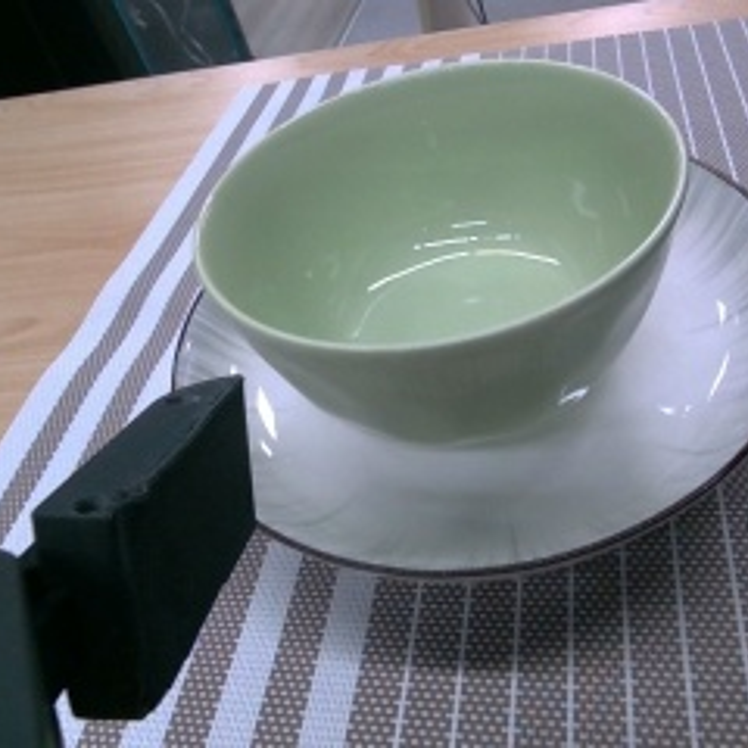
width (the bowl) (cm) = 11.1
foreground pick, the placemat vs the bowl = placemat
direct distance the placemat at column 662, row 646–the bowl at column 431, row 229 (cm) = 14.5
